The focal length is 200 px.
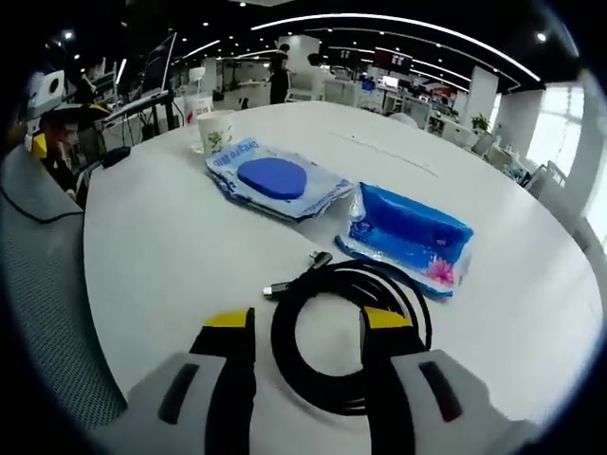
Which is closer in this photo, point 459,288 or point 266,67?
point 459,288

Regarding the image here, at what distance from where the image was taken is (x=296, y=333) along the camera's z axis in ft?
0.410

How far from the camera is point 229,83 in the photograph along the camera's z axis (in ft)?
13.758

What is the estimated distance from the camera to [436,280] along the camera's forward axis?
162 millimetres

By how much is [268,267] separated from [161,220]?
153 mm

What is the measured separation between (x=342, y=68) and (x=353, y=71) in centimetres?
20.3

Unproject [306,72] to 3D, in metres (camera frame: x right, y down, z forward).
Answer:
(-0.011, -2.153, 2.255)

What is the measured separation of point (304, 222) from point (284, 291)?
0.088 metres

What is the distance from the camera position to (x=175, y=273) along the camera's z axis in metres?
0.148

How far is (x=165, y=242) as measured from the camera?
0.173 metres

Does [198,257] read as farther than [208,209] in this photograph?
No

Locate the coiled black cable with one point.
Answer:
(351,334)

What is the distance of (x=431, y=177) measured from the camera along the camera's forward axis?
1.146ft

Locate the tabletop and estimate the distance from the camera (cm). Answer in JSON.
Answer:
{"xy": [171, 246], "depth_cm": 17.0}

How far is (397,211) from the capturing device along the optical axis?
0.190 meters

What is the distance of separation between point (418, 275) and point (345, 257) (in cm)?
7.5

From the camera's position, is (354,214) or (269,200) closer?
(354,214)

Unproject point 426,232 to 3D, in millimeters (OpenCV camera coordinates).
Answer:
(124, 9, 183)

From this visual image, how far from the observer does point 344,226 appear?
0.212 meters
